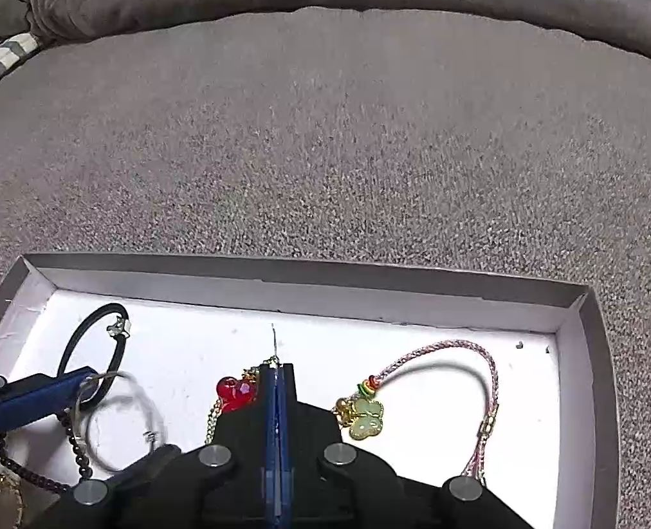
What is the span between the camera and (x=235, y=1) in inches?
19.82

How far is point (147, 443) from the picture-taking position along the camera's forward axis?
0.144 m

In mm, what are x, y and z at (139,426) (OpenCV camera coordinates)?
(-79, 71, 148)

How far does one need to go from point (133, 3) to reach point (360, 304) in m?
0.691

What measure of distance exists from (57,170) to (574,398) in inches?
16.03

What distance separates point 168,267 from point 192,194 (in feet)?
0.303

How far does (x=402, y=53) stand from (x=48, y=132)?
0.401 m

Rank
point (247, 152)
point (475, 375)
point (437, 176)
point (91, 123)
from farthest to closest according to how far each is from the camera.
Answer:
point (91, 123) → point (247, 152) → point (437, 176) → point (475, 375)

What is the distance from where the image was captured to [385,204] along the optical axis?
0.225 meters

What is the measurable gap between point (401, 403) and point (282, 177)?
16.0cm

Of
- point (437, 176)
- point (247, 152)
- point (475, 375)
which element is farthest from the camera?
point (247, 152)

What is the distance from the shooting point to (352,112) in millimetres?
295

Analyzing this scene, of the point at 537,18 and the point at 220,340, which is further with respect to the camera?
the point at 537,18

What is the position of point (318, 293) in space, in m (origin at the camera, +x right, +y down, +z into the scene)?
(-0.003, 0.012, 0.160)

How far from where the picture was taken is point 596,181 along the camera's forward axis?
0.227m

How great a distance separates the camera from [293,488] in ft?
0.231

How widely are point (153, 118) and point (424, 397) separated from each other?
33.0cm

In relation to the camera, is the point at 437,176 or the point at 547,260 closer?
the point at 547,260

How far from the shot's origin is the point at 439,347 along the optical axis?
0.158 meters

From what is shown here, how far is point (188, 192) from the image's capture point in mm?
247

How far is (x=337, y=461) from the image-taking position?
3.01 inches

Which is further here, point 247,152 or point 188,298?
point 247,152

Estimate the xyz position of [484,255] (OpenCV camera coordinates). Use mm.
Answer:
(83, -5, 194)
